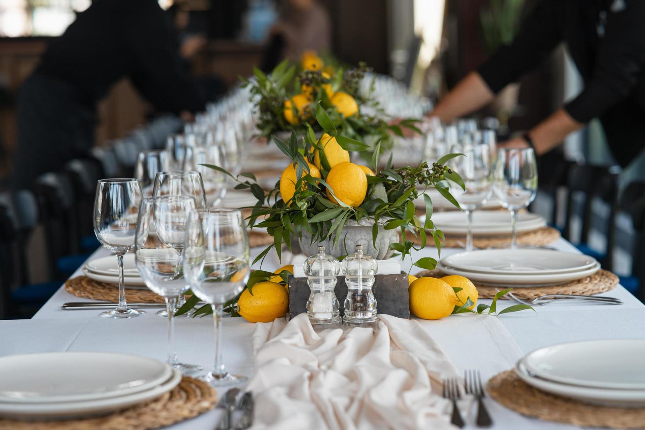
Operator: Please tell me the depth of the silver fork near <565, 297> as seen from the camera. (in cm) A rough figure will do. Don't use digits.
Robot: one hundred ninety-two centimetres
Operator: For my depth test, please say which of the dark stone tray and the stacked white plate near <519, 266> is the farther object.
Robot: the stacked white plate
Operator: Tell me how far into the scene the white dinner plate near <518, 277> sits, measured from the camera. (in cm) A rough figure will do. Don't use digits.
Robot: one hundred ninety-eight centimetres
Operator: Tell which is farther away: the wine glass near <217, 270> or the woven rattan placemat near <535, 292>.
Robot: the woven rattan placemat
Operator: For this image, is the camera closer to pixel <145, 342> or not, when compared with pixel <156, 163>?
Robot: yes
